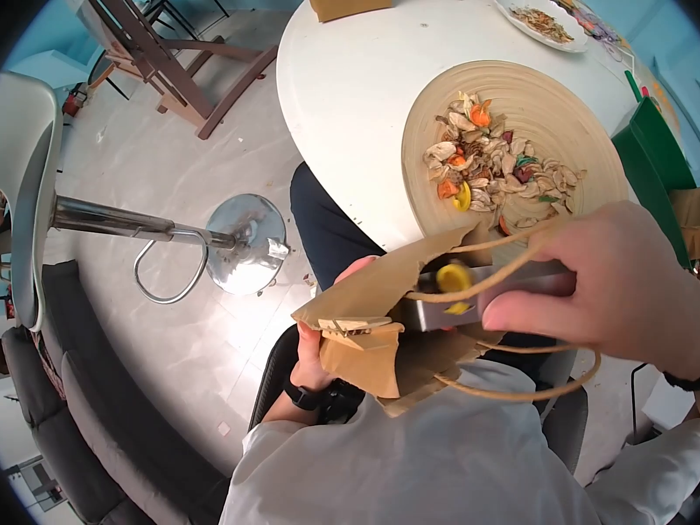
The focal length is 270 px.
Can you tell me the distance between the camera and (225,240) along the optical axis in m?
0.890

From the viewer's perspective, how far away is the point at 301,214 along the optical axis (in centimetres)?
37.8

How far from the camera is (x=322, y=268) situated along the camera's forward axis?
401 mm

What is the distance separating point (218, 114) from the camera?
938 millimetres

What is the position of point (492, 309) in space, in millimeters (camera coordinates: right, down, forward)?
(70, 23, 118)

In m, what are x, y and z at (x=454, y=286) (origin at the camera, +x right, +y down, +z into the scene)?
(0.063, 0.014, 0.153)

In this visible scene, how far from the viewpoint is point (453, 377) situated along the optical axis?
0.141 metres

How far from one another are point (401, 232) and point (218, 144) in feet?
3.449

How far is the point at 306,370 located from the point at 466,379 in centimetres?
21.4

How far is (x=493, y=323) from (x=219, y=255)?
0.978 metres

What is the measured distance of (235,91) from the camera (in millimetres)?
945

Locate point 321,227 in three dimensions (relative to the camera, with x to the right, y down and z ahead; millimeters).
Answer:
(-38, -47, 360)

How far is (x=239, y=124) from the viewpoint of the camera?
971mm

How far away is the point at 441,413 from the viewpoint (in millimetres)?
289

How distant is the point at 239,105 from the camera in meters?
0.964

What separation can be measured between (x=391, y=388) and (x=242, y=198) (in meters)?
1.002
